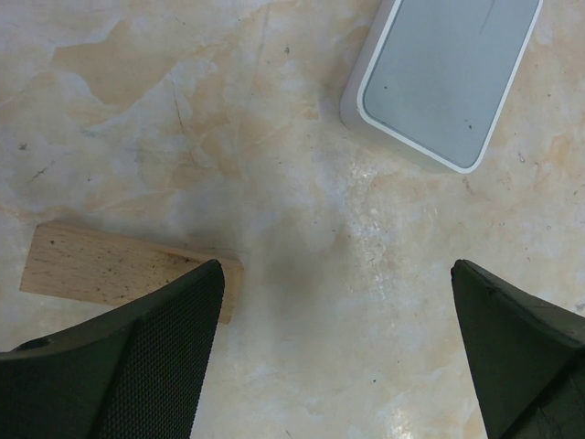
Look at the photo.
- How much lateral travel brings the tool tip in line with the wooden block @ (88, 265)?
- left by 9.1 cm
